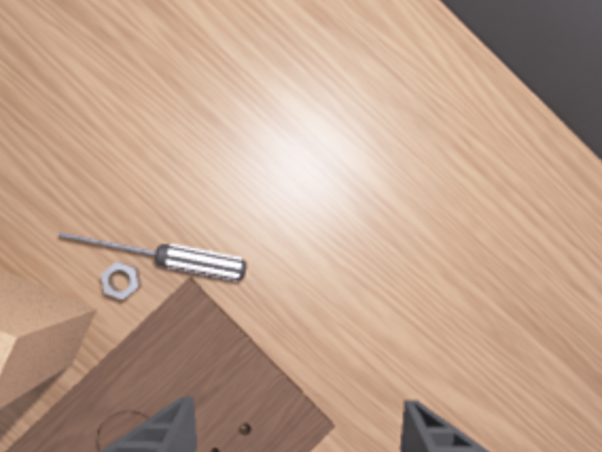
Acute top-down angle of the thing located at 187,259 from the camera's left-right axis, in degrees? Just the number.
11
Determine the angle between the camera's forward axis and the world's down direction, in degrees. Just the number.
8
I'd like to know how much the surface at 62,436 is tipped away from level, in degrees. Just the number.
0
